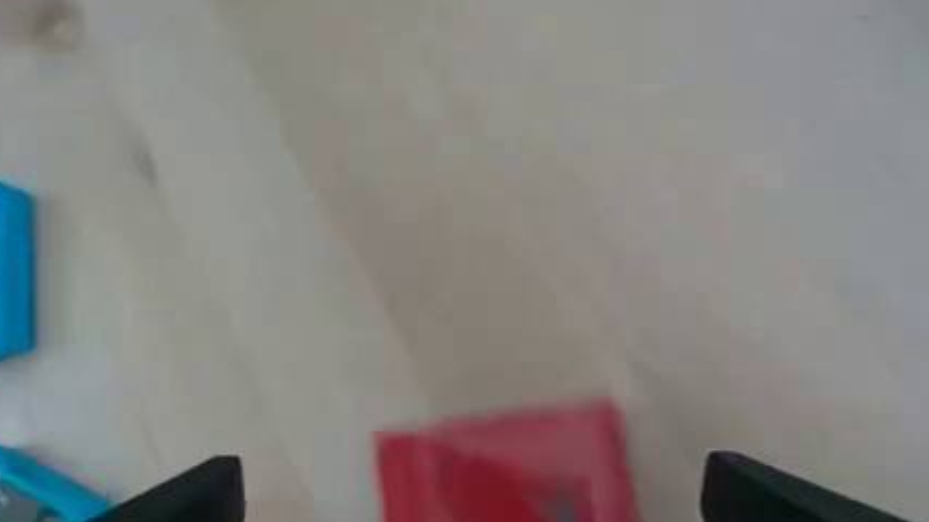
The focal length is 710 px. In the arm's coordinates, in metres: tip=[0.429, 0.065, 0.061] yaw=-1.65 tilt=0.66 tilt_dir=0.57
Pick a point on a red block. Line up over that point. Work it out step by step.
Red block: at (509, 512)
Going straight down, the gripper lands at: (556, 483)
Gap right in the image ≈ -0.011 m
Gap up in the image ≈ -0.006 m
Image right, in the arm's axes = (cos(yaw), sin(yaw)) = (cos(-1.65), sin(-1.65)) = (-0.079, -0.997)
Image up, in the arm's axes = (-sin(yaw), cos(yaw)) = (0.997, -0.079)
Move = gap right · image right + gap up · image up = -0.011 · (-0.079, -0.997) + (-0.006) · (0.997, -0.079) = (-0.005, 0.011) m
New position = tip + move = (0.429, 0.065) + (-0.005, 0.011) = (0.424, 0.076) m
Length of the move = √((-0.005)² + 0.011²) = 0.012 m
Lined up already (within 0.02 m)? 0.012 < 0.02, so yes
